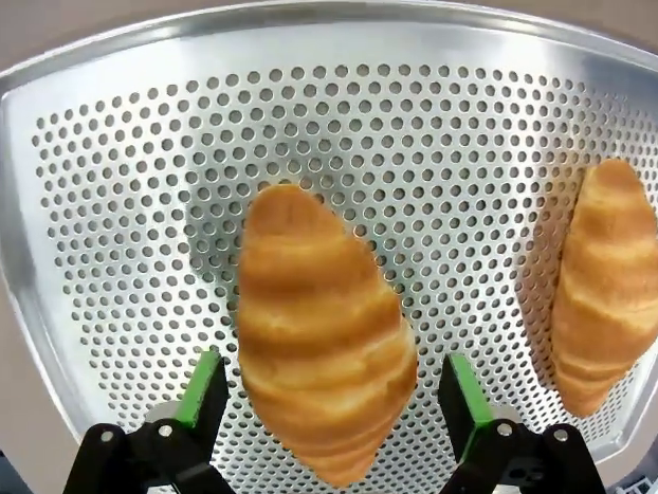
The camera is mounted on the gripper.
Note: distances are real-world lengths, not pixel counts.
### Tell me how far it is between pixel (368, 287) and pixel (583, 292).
~10 cm

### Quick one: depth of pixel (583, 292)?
~14 cm

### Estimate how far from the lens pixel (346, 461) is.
~14 cm

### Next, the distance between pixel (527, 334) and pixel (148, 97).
~21 cm

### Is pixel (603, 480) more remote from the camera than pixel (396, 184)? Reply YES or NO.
YES

